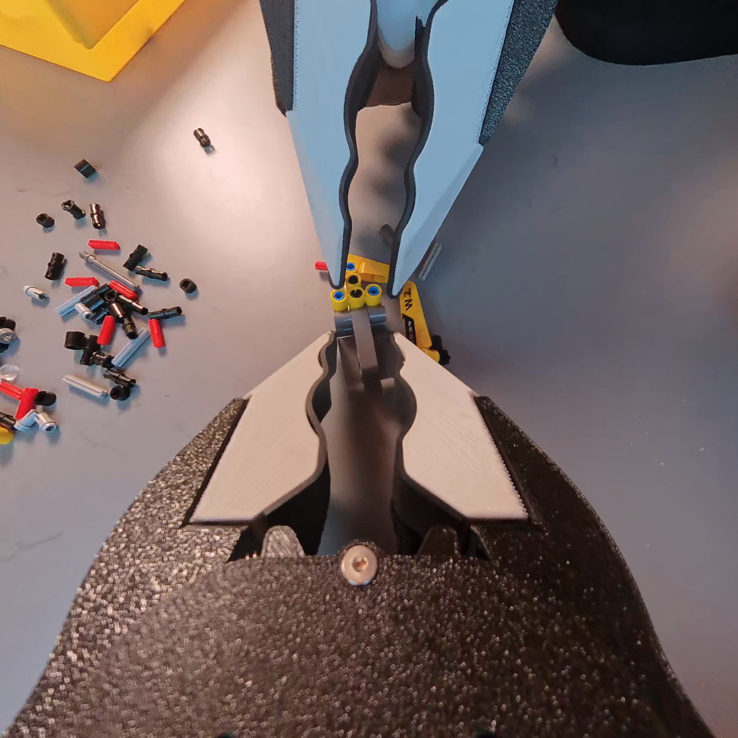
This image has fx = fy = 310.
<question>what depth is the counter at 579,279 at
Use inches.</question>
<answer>6 inches.</answer>
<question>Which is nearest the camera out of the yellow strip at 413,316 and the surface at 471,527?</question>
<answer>The surface at 471,527.</answer>
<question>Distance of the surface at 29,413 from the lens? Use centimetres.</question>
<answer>15 centimetres.</answer>
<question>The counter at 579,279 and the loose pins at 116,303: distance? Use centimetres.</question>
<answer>25 centimetres.</answer>
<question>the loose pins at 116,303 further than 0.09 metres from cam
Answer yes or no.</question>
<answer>Yes.</answer>
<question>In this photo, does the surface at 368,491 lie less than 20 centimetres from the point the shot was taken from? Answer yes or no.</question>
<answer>Yes.</answer>
